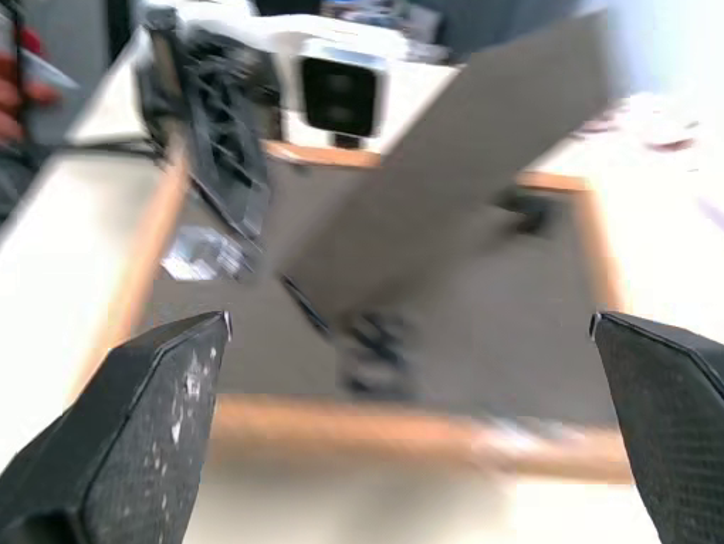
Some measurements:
Estimate depth: the point at (454, 445). [m] Just the number. Answer: 0.185
distance from camera to the point at (398, 395)? [m] Just the number. Answer: 0.195
Determine the distance from the point at (40, 212) to the point at (138, 475). [m] Just the number. Answer: 0.337
Depth to the point at (40, 212), please. [m] Just the number. Answer: 0.346
Which has the larger depth value, the point at (709, 215) or the point at (657, 507)? Answer: point at (709, 215)
Find the distance between the point at (148, 297) and the camera. [m] Just the number. Answer: 0.224
I'd like the distance from the camera to the point at (138, 475). [m] Just the number. Answer: 0.064
